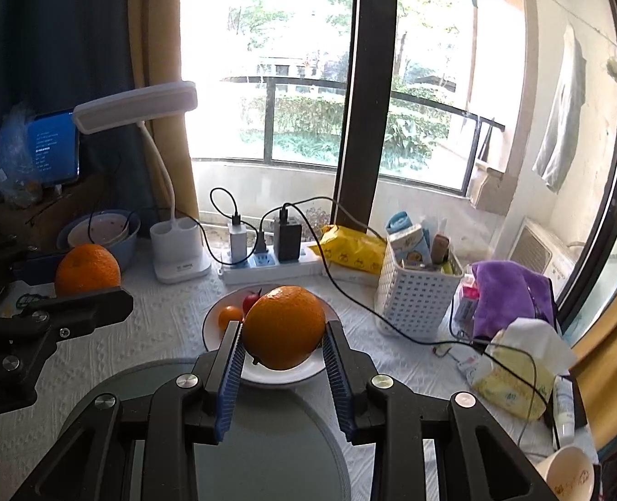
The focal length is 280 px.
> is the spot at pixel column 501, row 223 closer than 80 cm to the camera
No
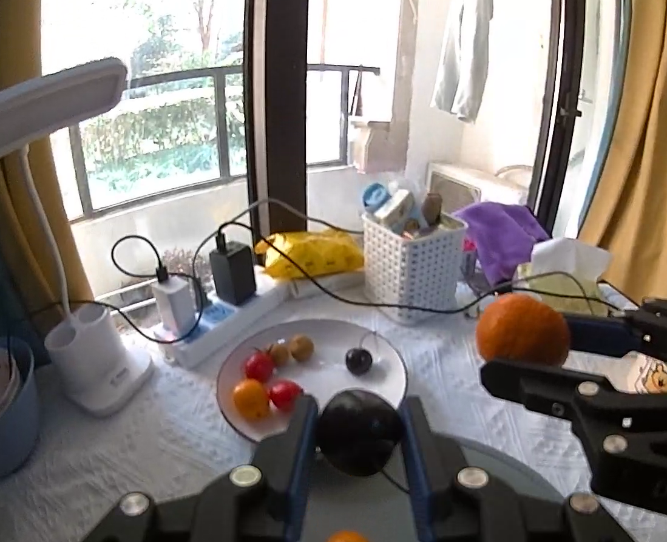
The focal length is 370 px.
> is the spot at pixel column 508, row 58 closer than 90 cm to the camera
No
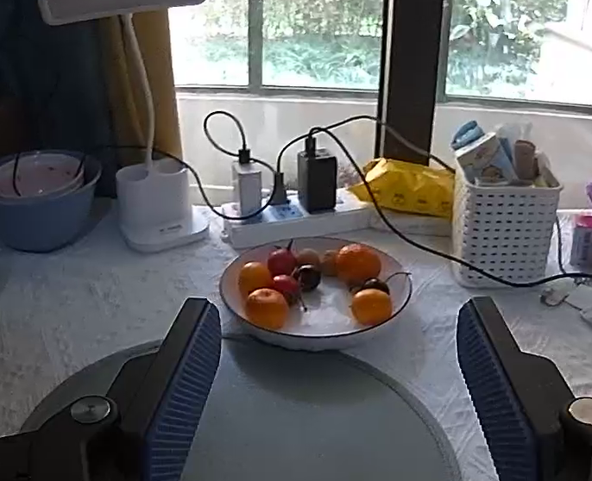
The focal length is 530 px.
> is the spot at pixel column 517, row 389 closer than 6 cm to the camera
No
